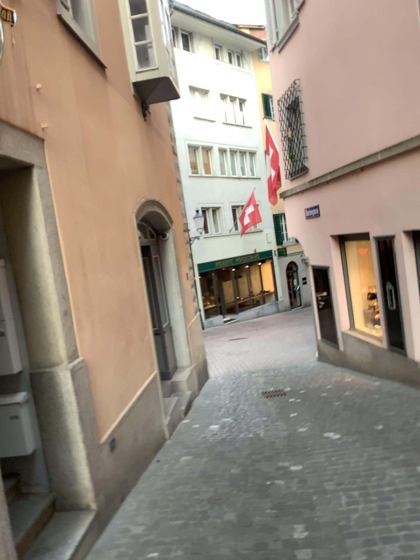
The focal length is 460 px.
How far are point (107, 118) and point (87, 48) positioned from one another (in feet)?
2.16

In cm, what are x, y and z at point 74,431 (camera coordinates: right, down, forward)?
(-94, 106, 319)

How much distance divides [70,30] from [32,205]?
1.93 meters

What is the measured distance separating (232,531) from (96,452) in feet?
3.69

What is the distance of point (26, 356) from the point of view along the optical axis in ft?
10.7

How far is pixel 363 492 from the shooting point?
3.41 m

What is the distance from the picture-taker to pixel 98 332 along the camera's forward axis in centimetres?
379

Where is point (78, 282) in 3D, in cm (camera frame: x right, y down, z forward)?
(-102, 3, 354)

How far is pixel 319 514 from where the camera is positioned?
3.16 metres

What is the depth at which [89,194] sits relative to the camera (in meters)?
3.97

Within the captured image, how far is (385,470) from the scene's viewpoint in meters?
3.74

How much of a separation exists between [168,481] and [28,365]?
1.68 meters

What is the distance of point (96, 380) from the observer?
3668mm

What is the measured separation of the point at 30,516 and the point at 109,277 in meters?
1.98

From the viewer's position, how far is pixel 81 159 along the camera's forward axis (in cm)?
388

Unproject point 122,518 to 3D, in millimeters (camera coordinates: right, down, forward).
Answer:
(-658, 1788, 3428)

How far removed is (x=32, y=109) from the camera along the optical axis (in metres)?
3.06
